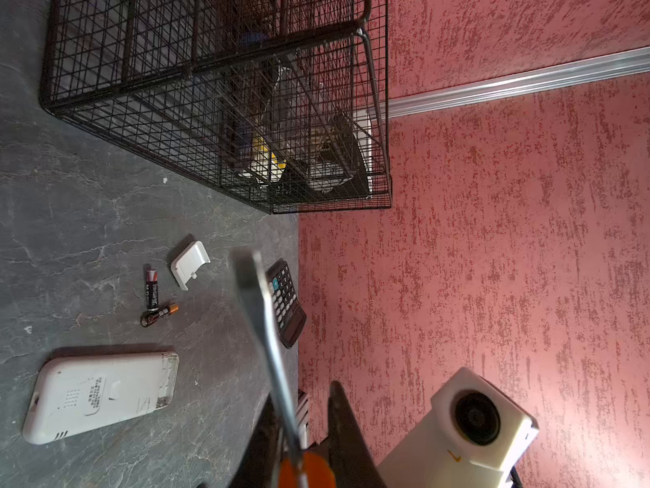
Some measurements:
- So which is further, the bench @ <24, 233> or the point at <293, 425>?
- the bench @ <24, 233>
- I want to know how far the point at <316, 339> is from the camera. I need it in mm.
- about 777 mm
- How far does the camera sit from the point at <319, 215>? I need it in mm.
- about 798 mm
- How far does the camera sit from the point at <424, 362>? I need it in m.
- about 0.703 m
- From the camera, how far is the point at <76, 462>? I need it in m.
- about 0.214 m
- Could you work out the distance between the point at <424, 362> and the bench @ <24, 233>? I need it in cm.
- about 75.2 cm
